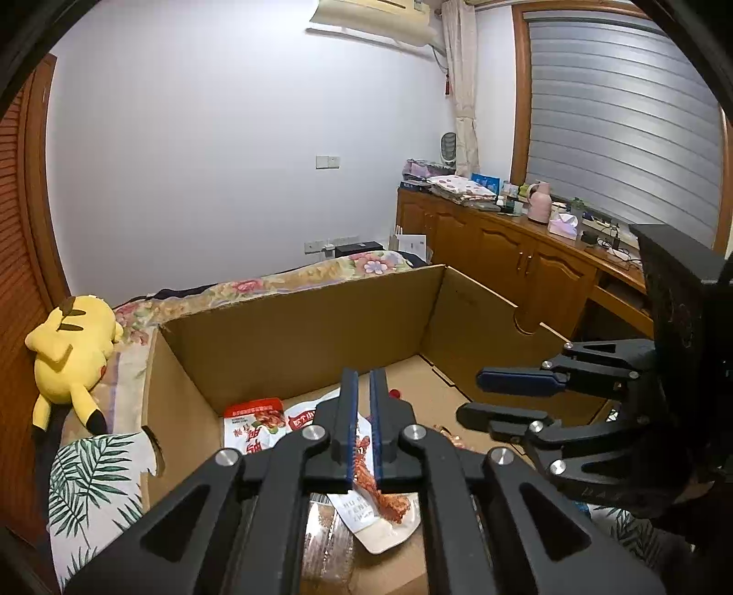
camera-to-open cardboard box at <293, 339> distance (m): 0.25
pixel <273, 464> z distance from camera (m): 0.06
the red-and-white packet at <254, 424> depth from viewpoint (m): 0.24
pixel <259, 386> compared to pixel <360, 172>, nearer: pixel <259, 386>
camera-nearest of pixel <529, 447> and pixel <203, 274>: pixel <529, 447>
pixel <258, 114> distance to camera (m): 1.32
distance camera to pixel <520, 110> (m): 1.30
